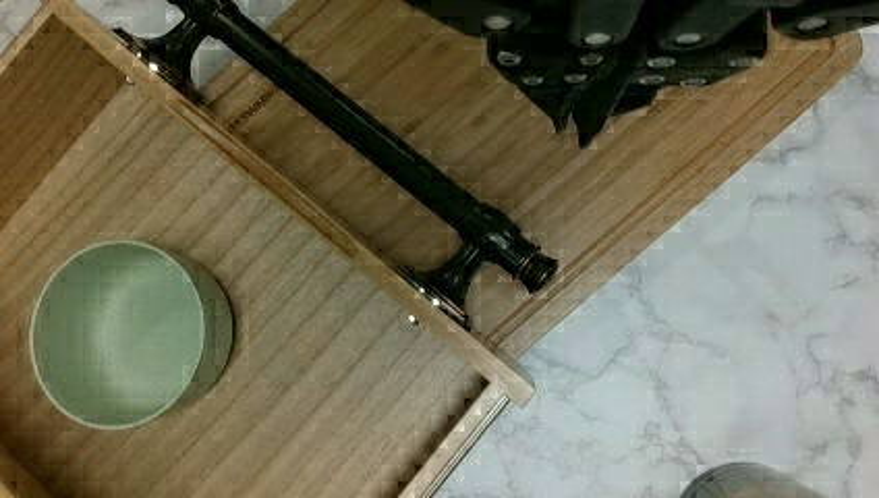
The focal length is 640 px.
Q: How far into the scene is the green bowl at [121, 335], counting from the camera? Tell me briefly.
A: The depth at the green bowl at [121, 335] is 16.7 inches.
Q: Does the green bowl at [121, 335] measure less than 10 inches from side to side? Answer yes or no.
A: yes
